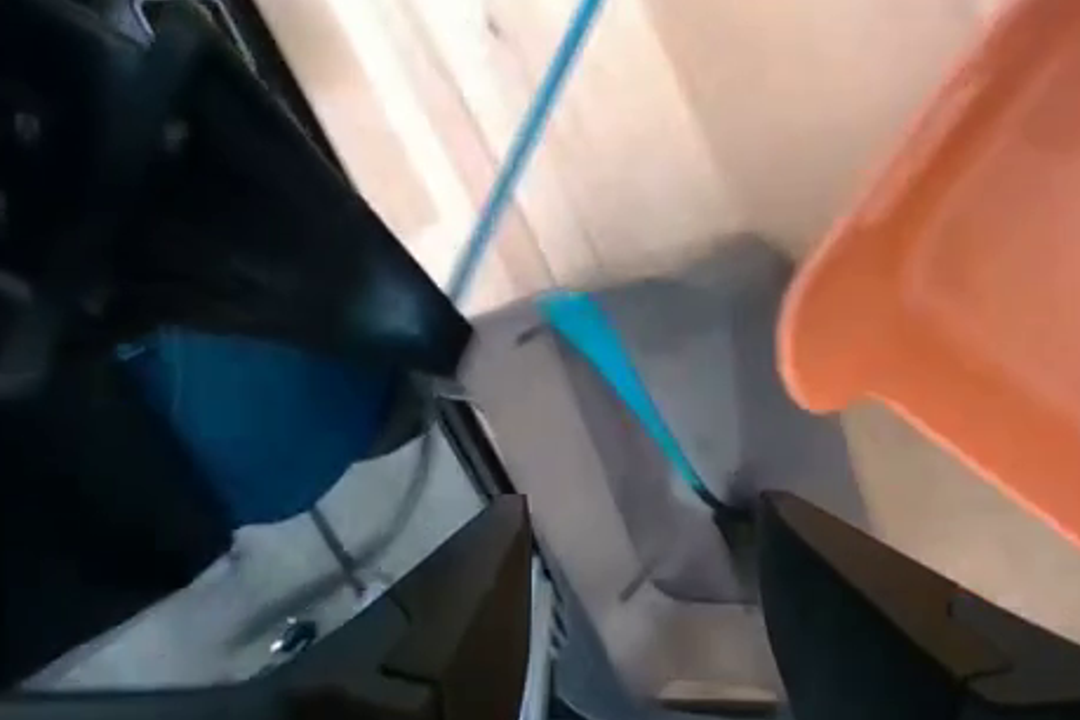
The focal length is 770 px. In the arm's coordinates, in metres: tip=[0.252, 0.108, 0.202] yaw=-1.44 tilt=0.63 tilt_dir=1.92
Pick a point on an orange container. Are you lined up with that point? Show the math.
Orange container: at (1057, 290)
Going straight down, the gripper lands at: (951, 229)
Offset right in the image ≈ 0.035 m
Offset up in the image ≈ -0.015 m
Image right, in the arm's axes = (cos(yaw), sin(yaw)) = (cos(-1.44), sin(-1.44)) = (0.130, -0.991)
Image up, in the arm's axes = (-sin(yaw), cos(yaw)) = (0.991, 0.130)
Move = offset right × image right + offset up × image up = 0.035 × (0.130, -0.991) + (-0.015) × (0.991, 0.130) = (-0.010, -0.037) m
Target = tip + move = (0.252, 0.108) + (-0.010, -0.037) = (0.242, 0.071) m
Length of the move = √((-0.010)² + (-0.037)²) = 0.038 m
Lined up (within 0.02 m)? 0.038 ≥ 0.02, so no
